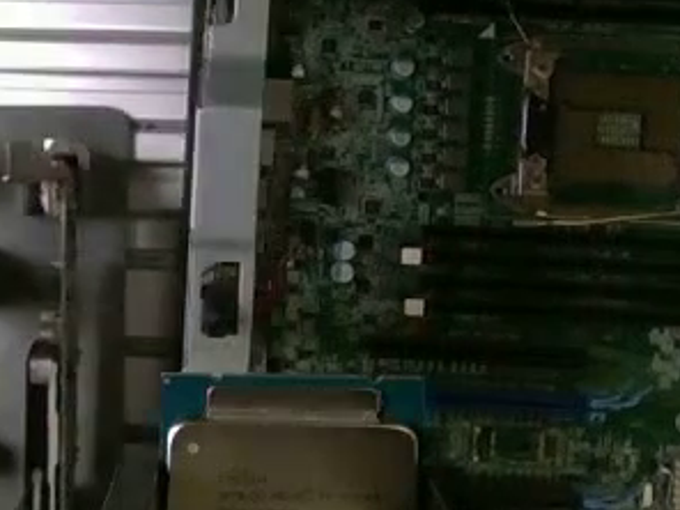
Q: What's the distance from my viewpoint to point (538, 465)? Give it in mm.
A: 398 millimetres
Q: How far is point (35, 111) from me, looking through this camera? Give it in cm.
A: 39.0 centimetres
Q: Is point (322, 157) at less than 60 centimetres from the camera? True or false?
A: true
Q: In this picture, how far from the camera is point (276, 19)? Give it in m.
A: 0.382 metres
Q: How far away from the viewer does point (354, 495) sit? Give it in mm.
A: 138 millimetres
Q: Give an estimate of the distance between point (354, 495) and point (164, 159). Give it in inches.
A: 11.2 inches
